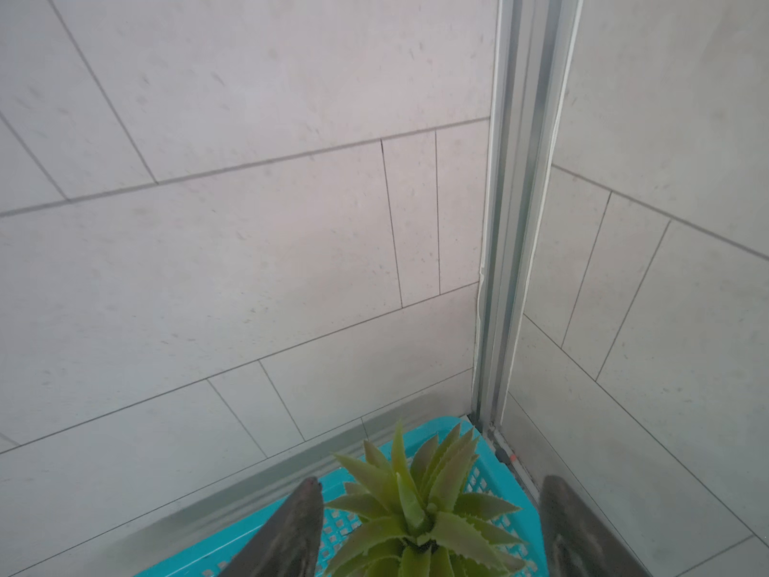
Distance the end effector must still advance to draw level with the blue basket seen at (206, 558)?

About 8.2 cm, forward only.

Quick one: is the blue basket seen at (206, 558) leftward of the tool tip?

yes

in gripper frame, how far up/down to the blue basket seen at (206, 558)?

It's 19.2 cm down in the gripper's frame.

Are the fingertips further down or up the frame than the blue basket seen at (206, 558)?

The fingertips are further up in the frame.

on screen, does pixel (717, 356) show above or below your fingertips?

Pixel (717, 356) appears above the fingertips in the picture.

